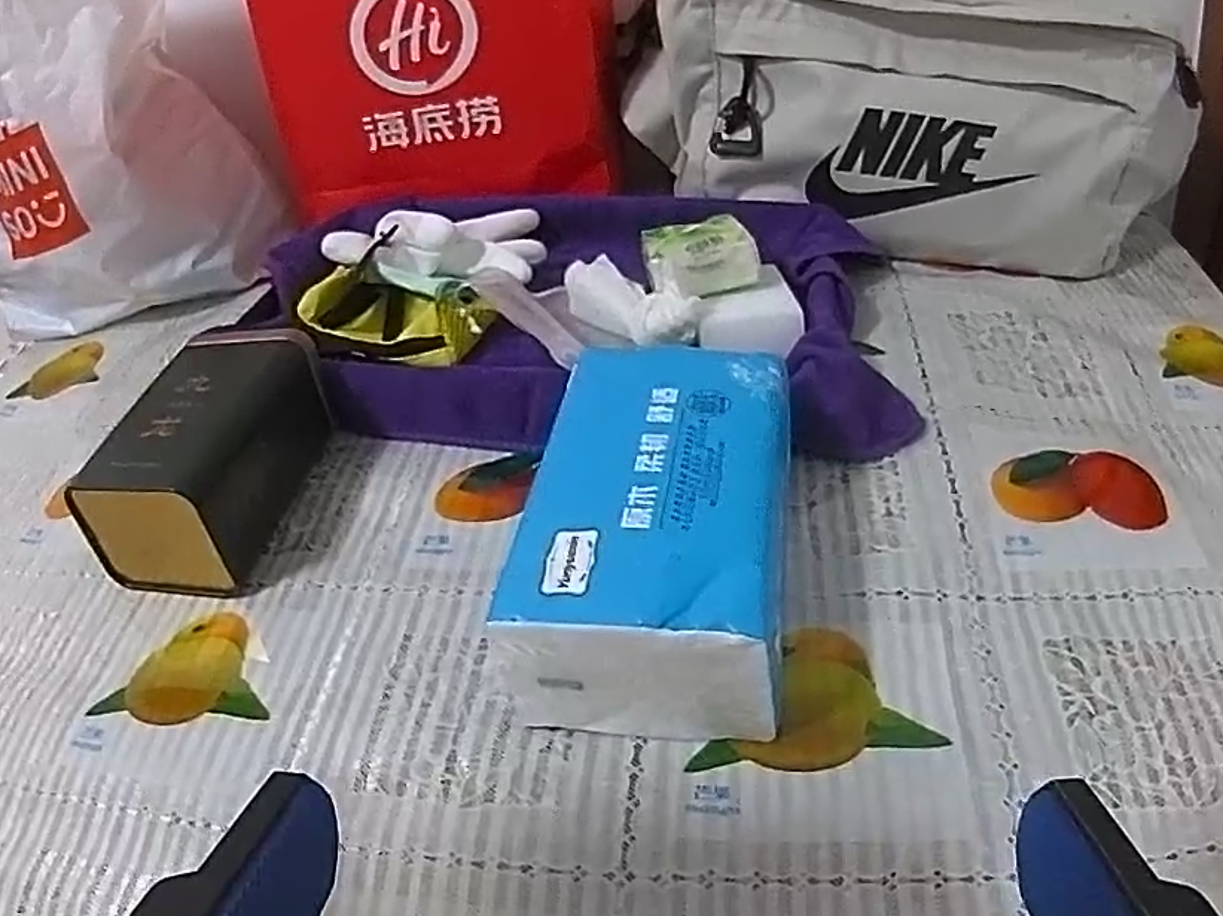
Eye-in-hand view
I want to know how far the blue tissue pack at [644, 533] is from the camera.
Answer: That's 29.2 cm.
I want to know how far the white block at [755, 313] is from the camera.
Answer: That's 42.2 cm.
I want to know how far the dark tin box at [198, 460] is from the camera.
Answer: That's 33.8 cm.
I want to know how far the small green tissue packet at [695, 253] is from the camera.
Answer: That's 43.2 cm.
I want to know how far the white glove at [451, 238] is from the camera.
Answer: That's 49.6 cm.
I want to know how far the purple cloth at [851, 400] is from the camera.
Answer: That's 39.8 cm.
